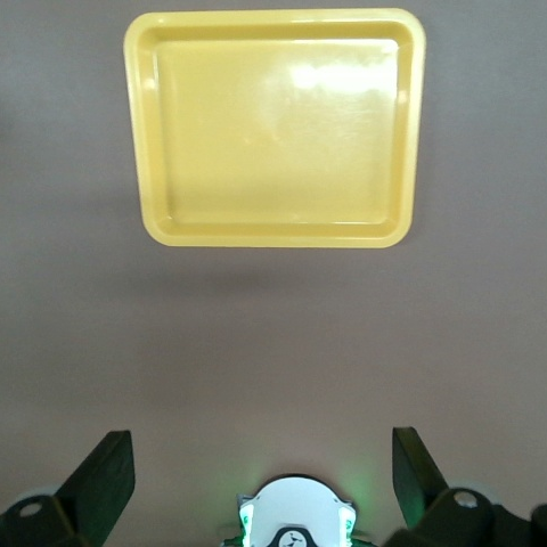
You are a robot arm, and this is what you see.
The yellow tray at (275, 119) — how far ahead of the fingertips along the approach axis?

I'd say 0.393 meters.

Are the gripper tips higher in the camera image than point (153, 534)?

Yes.

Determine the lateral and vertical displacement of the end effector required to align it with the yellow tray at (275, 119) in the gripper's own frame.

The gripper should go 0.006 meters left and 0.204 meters up.

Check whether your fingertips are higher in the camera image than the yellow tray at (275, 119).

No.

